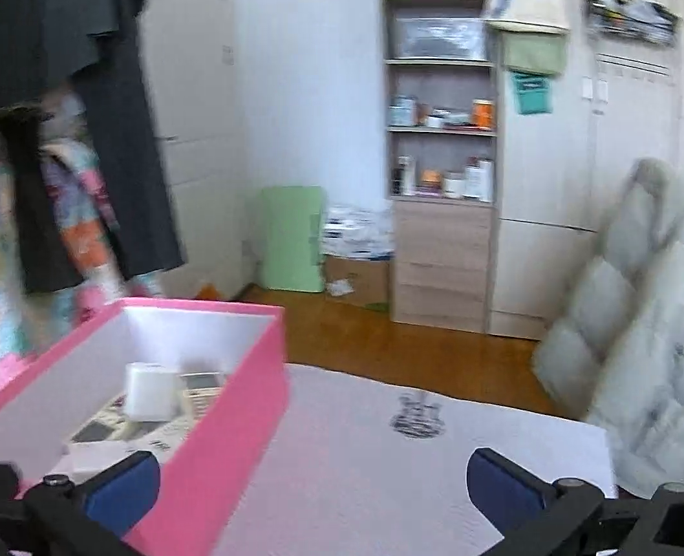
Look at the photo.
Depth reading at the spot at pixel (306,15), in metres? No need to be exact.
2.2 metres or so.

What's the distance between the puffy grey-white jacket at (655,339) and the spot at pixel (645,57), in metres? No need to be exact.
About 1.5 metres.

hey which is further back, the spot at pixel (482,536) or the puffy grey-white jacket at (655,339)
Farther: the puffy grey-white jacket at (655,339)

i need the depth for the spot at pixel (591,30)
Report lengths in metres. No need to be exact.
Its depth is about 1.5 metres.

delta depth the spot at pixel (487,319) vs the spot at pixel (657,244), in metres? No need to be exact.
Estimated 1.4 metres.

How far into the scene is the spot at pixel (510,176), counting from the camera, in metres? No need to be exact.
About 1.9 metres from the camera.

